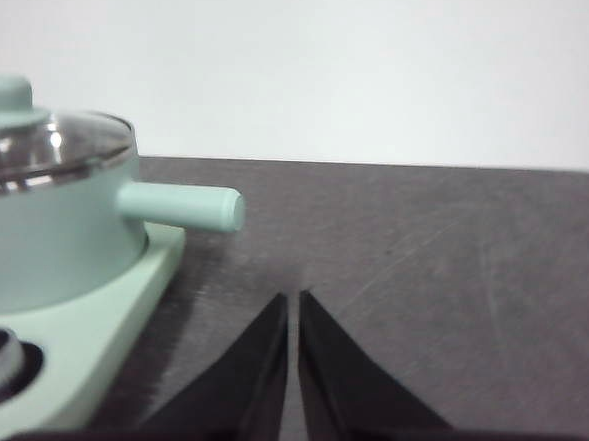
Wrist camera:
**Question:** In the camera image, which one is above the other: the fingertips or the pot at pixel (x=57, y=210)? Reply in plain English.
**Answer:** In the camera image, the pot at pixel (x=57, y=210) is above the fingertips.

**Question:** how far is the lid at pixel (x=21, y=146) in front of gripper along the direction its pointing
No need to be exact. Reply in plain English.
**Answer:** Looking down the gripper's axis, the fingertips are behind the lid at pixel (x=21, y=146) by 18 centimeters.

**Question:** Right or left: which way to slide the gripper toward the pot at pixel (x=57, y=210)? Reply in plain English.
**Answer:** To grasp the pot at pixel (x=57, y=210), the jaws have to slide left.

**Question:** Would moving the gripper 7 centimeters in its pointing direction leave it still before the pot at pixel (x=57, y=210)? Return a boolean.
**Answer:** true

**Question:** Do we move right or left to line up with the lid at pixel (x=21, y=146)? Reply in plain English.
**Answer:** The lid at pixel (x=21, y=146) is positioned to the gripper's left.

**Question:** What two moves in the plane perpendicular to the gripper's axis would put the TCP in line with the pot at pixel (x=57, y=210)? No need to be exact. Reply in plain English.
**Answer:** The in-plane displacement from the gripper axis to the pot at pixel (x=57, y=210) amounts to 14 centimeters left and 3 centimeters down.

